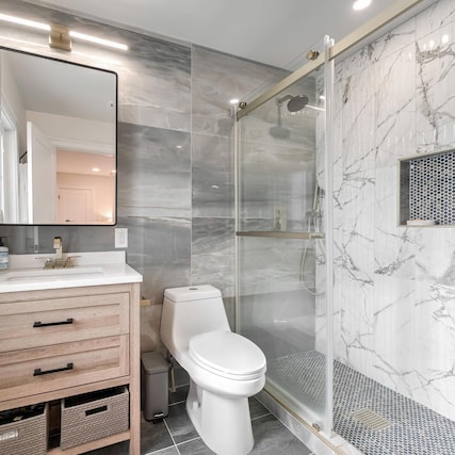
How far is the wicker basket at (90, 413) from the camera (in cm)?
130.2
